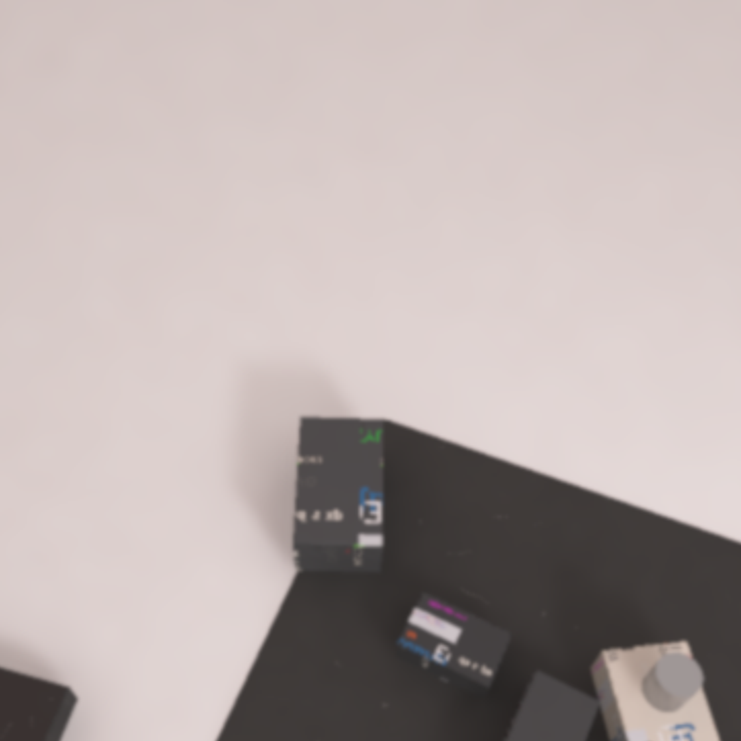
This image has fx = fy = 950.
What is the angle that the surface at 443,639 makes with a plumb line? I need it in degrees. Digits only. 90
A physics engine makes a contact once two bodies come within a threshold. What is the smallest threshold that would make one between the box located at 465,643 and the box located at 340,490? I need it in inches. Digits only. 1.1
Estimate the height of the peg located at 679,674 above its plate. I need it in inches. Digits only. 1.0
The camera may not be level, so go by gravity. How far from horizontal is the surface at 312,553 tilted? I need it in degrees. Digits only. 89
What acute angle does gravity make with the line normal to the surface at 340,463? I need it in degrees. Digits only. 0
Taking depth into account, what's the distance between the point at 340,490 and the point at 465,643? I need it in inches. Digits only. 4.1
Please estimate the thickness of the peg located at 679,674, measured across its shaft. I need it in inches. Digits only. 0.8
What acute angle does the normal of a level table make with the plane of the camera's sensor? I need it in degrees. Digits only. 54
